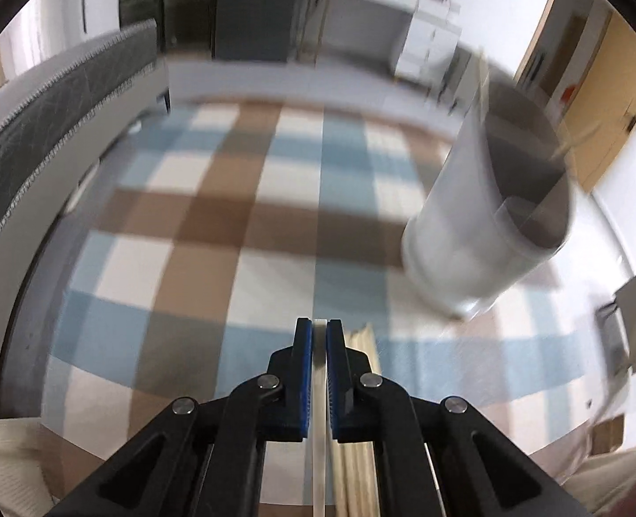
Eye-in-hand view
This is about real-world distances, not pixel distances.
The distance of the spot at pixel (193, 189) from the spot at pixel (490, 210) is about 27 cm.
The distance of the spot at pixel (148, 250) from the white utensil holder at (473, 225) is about 26 cm.
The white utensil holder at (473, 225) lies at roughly 16 cm from the camera.
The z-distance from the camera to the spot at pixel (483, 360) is 21 cm.
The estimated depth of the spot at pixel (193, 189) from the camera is 26 cm.
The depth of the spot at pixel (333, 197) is 28 cm.
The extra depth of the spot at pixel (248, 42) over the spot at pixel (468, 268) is 106 cm.
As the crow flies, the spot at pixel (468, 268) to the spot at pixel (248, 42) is 178 cm.
